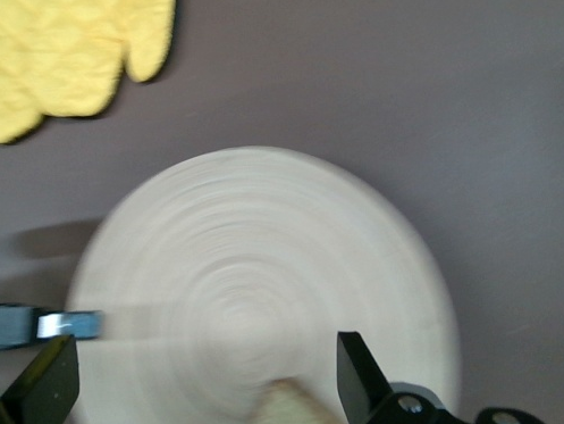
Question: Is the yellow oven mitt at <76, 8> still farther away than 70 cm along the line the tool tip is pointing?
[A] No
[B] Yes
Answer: A

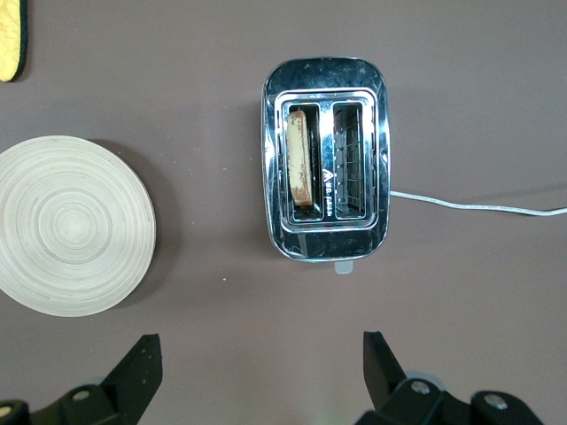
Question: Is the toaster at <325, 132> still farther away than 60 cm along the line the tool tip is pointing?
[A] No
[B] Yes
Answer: A

